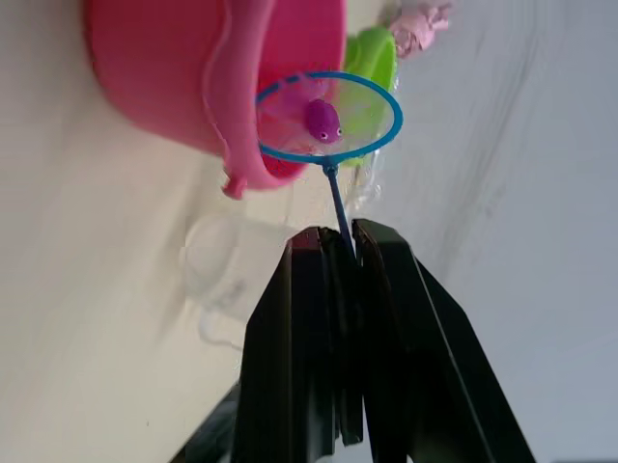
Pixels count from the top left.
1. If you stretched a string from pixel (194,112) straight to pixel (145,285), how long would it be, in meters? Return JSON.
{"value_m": 0.177}
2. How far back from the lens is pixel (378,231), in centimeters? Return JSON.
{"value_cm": 7.9}
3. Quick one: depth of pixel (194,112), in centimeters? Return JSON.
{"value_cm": 15.0}
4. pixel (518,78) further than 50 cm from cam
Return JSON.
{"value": true}
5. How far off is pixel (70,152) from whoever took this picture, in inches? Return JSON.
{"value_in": 7.5}
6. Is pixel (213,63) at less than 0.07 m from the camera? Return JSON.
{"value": false}
